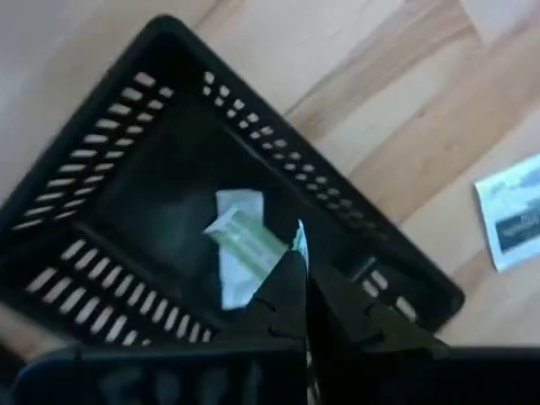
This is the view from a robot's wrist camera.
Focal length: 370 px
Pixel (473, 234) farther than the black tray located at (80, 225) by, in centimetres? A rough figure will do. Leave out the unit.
3
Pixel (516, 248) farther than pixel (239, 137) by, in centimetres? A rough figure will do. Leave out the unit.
3
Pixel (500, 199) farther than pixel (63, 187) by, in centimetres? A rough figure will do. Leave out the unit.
6
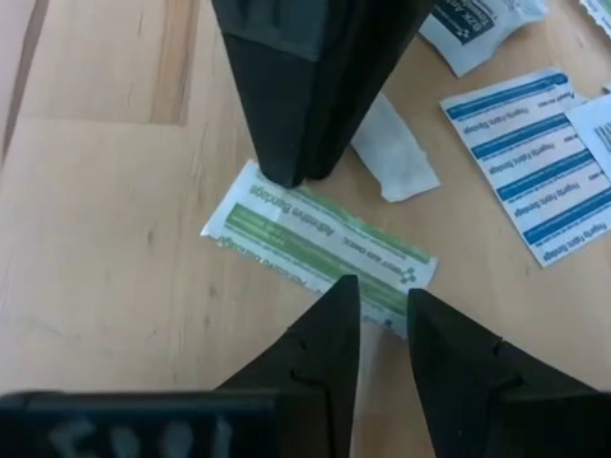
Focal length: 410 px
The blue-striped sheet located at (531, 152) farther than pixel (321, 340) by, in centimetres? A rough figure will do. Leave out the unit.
6
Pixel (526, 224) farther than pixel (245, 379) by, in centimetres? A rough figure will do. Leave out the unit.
6
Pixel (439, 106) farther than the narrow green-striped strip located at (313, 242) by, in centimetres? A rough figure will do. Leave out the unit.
2
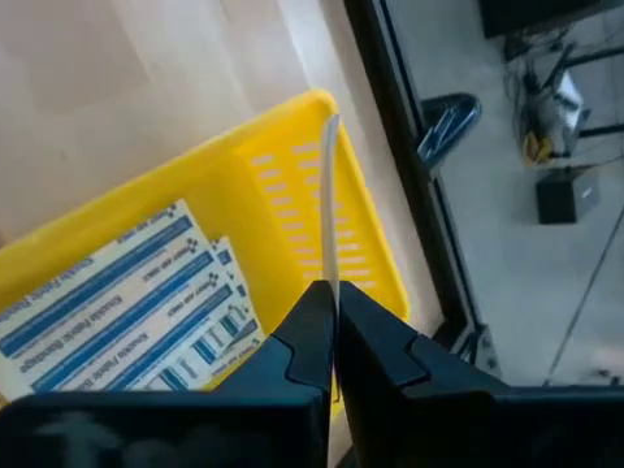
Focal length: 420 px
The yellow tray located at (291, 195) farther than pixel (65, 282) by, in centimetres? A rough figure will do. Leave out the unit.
5
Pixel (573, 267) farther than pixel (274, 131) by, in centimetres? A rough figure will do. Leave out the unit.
296
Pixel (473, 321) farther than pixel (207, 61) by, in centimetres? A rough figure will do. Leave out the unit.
14
